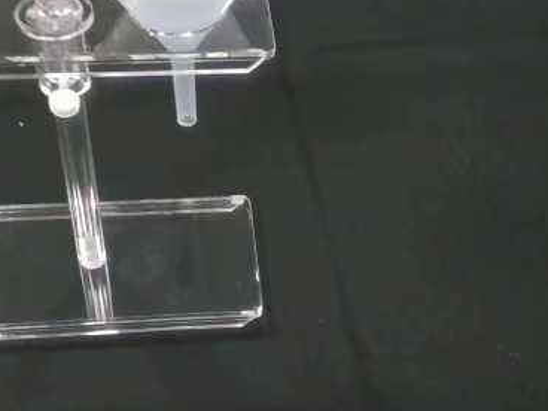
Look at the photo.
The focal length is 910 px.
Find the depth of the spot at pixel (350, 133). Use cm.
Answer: About 64 cm
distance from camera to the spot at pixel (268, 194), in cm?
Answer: About 60 cm
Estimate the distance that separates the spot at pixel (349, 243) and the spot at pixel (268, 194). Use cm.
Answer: About 7 cm
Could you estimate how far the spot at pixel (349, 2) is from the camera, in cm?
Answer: About 76 cm
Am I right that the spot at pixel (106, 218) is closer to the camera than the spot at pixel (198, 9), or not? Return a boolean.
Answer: False
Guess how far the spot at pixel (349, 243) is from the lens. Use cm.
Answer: About 57 cm
